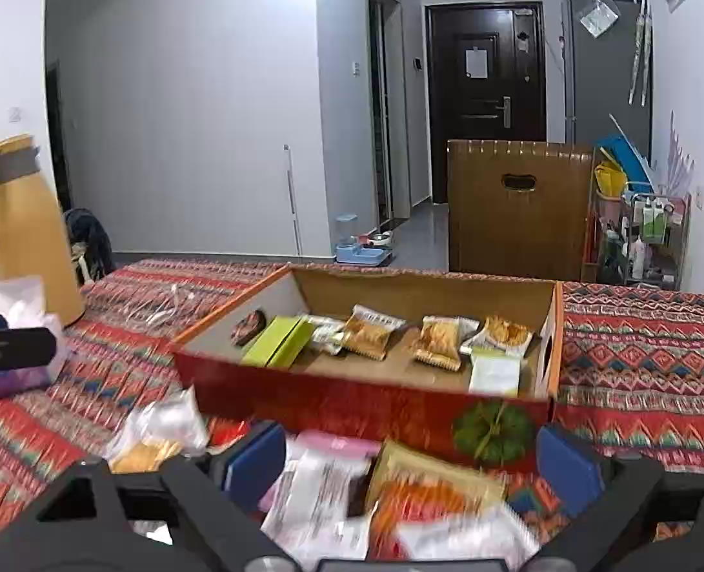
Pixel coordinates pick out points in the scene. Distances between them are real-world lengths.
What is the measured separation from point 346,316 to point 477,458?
0.980 feet

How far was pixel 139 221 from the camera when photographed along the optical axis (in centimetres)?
372.8

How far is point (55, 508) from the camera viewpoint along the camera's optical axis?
0.229ft

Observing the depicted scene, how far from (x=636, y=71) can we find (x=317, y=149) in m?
2.039

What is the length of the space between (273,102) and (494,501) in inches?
117.46

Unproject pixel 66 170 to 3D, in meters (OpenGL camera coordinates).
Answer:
(-2.788, 1.131, -3.957)

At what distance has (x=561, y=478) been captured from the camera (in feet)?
0.335

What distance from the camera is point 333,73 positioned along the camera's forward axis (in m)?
2.907

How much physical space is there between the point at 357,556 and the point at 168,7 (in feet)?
12.343

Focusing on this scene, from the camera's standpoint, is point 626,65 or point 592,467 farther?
point 626,65

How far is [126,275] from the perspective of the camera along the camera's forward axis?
894 millimetres

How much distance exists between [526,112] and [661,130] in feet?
7.478

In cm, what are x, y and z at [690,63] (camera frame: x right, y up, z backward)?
(136.1, 96.8, -147.2)

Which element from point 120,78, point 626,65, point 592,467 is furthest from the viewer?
point 120,78

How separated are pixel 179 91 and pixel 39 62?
3.699ft

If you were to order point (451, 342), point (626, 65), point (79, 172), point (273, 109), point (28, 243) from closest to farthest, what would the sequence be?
point (451, 342), point (28, 243), point (626, 65), point (273, 109), point (79, 172)

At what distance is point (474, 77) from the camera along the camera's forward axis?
4.358 meters

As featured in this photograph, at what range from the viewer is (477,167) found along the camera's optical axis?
122.6cm

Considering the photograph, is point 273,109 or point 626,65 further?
point 273,109

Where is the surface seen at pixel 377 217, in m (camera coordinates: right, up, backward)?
(0.201, 0.551, -3.834)

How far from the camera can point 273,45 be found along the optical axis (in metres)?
2.755

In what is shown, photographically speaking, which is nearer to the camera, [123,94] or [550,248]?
[550,248]

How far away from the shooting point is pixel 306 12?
260.4 centimetres
